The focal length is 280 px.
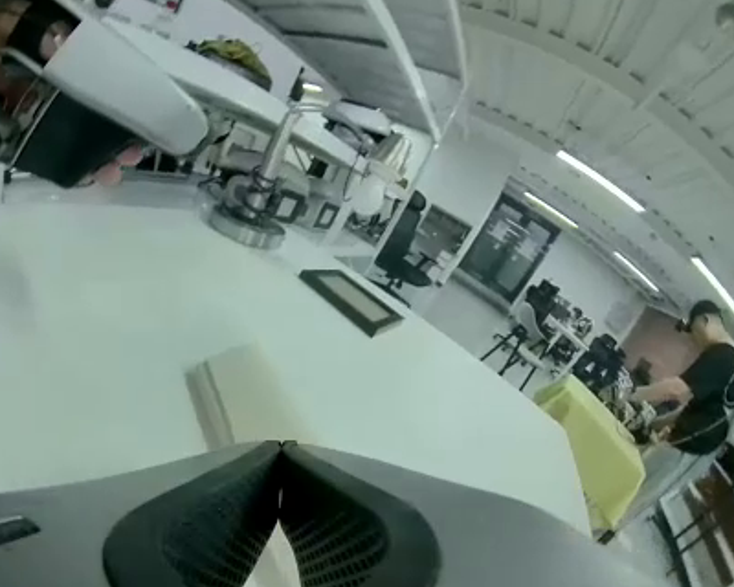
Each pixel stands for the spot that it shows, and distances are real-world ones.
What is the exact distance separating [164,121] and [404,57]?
109.8 cm

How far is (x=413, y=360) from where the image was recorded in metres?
0.37

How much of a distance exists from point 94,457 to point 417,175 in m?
1.90

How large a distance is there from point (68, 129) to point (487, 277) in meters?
5.66

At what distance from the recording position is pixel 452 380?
384mm

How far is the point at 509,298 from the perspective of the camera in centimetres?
527.2

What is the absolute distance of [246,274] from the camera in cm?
33.6

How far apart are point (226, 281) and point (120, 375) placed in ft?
0.60

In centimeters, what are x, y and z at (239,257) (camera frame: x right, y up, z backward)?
(-18.3, 5.4, -37.1)

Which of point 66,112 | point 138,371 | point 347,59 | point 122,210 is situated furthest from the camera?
point 347,59

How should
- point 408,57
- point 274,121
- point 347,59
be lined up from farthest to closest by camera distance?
point 347,59
point 408,57
point 274,121

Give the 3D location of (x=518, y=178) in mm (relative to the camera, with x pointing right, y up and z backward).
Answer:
(2806, 2023, -4830)

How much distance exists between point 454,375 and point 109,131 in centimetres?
44.9

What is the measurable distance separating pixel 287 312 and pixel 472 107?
4408 mm

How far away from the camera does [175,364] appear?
161 mm

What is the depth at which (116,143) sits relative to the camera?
0.09 metres

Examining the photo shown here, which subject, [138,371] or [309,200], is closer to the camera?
[138,371]

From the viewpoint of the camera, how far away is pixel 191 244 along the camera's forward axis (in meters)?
0.33

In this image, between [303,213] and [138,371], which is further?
[303,213]

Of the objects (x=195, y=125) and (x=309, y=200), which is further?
(x=309, y=200)

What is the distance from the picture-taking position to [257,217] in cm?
45.6

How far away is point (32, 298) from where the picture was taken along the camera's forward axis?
113 mm

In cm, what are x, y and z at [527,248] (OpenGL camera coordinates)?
(297.5, 81.2, -504.6)
